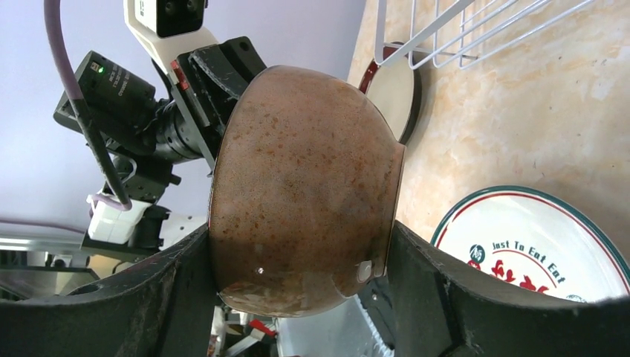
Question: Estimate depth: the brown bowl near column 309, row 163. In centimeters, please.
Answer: 11.5 cm

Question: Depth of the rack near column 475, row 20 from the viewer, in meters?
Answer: 0.368 m

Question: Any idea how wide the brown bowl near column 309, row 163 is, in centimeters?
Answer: 6.9 cm

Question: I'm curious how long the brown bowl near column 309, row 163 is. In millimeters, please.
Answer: 102 mm

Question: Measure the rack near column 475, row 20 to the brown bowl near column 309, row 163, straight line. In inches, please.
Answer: 14.3 in

